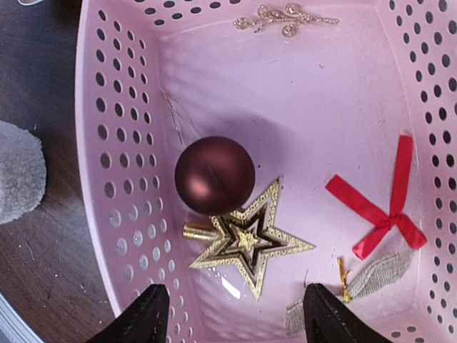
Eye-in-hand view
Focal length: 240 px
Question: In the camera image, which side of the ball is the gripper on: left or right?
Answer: Right

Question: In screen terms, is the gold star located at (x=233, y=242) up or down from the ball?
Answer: Down

